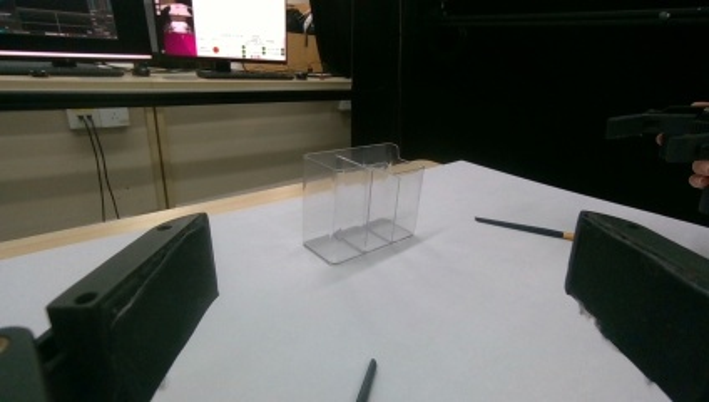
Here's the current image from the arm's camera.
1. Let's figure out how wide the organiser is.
5.1 inches
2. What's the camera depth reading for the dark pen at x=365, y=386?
9.0 inches
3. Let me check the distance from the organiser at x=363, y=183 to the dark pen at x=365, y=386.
7.2 inches
